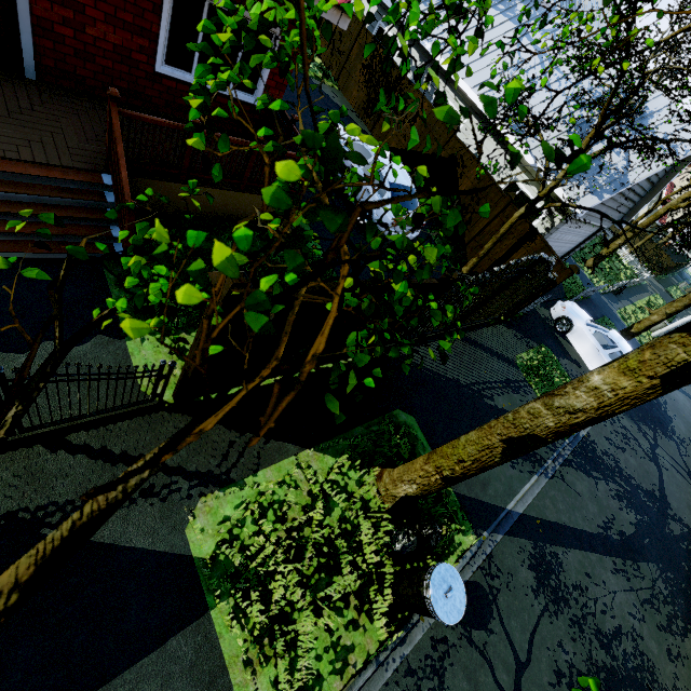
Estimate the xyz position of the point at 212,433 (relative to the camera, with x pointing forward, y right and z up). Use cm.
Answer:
(487, -188, -124)

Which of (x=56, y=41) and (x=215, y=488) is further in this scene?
(x=56, y=41)

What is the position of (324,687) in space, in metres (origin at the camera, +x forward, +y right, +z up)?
(4.12, -0.25, -4.08)

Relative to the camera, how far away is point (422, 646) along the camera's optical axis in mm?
4973

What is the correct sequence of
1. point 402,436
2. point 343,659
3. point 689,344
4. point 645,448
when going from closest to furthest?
1. point 689,344
2. point 343,659
3. point 402,436
4. point 645,448

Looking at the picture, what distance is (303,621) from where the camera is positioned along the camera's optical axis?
4328mm

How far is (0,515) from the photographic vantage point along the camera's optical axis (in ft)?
11.2

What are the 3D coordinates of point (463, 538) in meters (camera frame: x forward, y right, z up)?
(6.34, 2.17, -3.54)

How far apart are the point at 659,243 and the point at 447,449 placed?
50.2 m

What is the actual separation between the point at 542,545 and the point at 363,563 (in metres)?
4.58

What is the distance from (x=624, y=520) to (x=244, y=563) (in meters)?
10.5

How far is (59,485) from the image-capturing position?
3.75 m

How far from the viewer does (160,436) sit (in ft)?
14.8

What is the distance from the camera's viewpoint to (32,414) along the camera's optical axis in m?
3.94

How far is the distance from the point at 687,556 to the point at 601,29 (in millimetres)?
13540

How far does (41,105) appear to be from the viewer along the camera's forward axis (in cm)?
524

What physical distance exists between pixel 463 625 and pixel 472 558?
1.05m

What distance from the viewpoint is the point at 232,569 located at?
13.6 ft

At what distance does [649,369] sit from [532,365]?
29.1 feet

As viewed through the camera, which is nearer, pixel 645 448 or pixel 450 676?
pixel 450 676

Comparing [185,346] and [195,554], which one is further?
[185,346]

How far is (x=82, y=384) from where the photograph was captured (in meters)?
4.33

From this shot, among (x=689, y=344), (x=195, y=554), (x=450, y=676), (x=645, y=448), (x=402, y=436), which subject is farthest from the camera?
(x=645, y=448)
